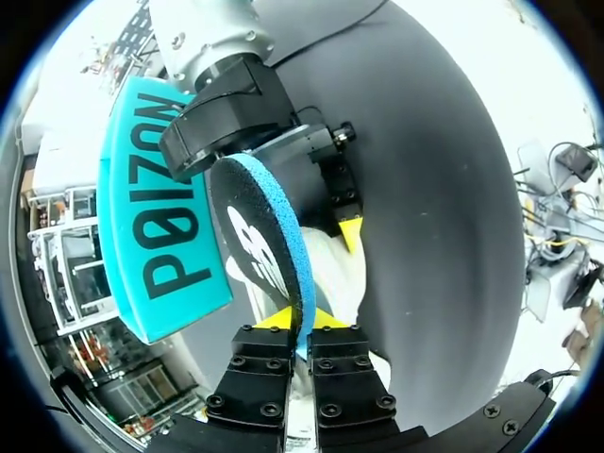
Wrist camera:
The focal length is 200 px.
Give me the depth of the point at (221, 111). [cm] That's 8.0cm.
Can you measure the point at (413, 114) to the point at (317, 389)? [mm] Roughly 223mm in a straight line.
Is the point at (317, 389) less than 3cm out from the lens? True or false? false
